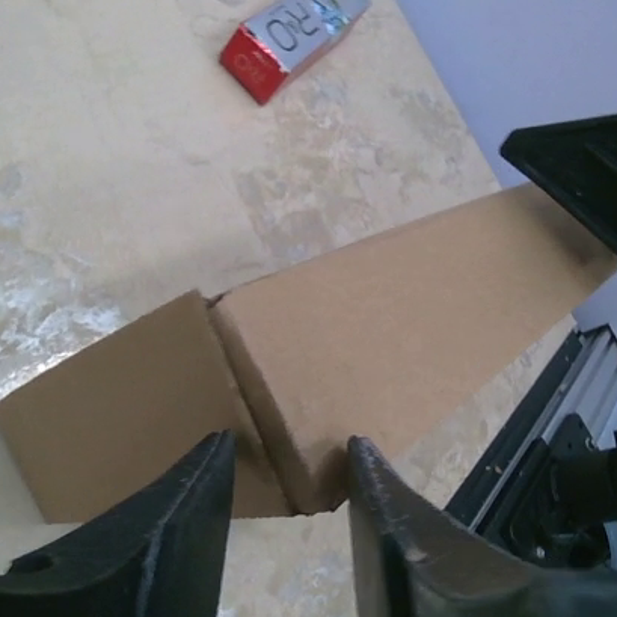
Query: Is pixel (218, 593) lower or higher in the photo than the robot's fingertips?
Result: Pixel (218, 593) is lower in the photo.
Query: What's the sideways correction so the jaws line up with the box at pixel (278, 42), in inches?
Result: Looks like 0.8 inches left.
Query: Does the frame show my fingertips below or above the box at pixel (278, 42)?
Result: In the frame, the fingertips are below the box at pixel (278, 42).
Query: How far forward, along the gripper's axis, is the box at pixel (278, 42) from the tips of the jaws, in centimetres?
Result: About 38.5 centimetres along the axis.
